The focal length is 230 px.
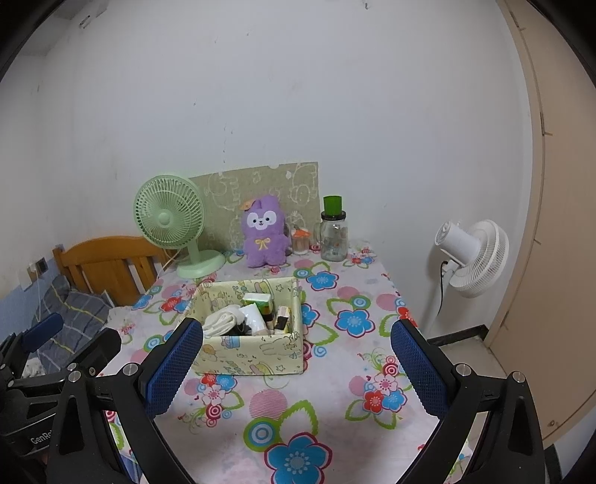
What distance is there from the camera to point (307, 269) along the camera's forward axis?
0.653m

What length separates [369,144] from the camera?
66.4 cm

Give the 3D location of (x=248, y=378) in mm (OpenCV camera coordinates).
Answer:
(-80, 205, 339)

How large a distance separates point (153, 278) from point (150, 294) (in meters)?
0.315

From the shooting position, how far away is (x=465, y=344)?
3.508ft

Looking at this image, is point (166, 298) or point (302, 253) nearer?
point (166, 298)

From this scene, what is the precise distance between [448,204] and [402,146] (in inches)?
11.79

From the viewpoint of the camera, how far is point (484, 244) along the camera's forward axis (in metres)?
0.579

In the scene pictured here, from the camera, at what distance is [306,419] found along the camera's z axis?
0.266 metres

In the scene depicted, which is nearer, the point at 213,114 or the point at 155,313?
the point at 155,313

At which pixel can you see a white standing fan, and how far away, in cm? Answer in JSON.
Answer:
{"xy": [473, 256], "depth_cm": 60.4}

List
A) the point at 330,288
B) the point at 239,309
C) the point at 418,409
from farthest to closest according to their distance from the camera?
the point at 330,288 > the point at 239,309 > the point at 418,409

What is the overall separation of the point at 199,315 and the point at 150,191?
1.190ft

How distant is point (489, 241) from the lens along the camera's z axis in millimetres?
551

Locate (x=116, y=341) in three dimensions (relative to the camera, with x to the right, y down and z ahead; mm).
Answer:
(-120, 57, 110)

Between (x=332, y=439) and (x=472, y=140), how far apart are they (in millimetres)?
1030

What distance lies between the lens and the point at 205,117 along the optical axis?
619mm

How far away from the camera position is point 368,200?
2.447 ft
